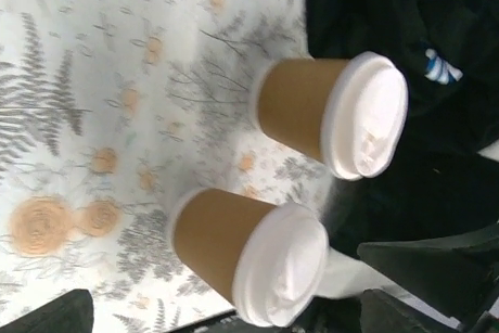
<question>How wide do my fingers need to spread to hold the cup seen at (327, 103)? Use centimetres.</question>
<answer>7.7 cm</answer>
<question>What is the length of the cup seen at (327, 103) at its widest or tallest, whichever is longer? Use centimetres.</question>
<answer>11.3 cm</answer>
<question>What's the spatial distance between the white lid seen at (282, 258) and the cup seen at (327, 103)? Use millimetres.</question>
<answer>108 mm</answer>
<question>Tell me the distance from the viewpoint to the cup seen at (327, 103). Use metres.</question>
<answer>0.312 m</answer>
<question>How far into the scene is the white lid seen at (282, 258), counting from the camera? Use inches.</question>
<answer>12.3 in</answer>
